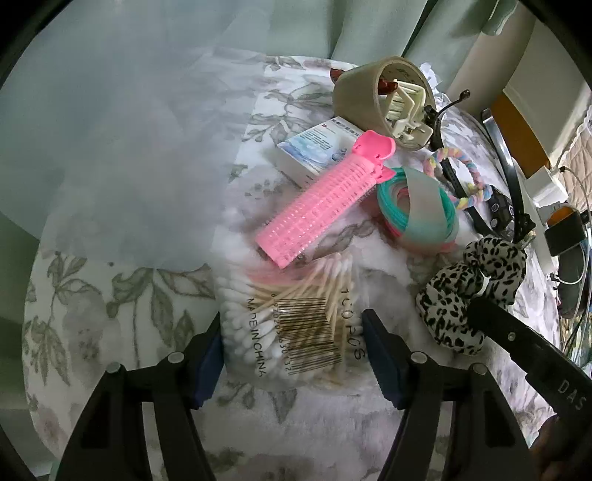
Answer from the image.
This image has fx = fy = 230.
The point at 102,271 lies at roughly 136 mm from the camera.
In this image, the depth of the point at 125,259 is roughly 142 mm.
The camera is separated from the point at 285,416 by 112 mm.
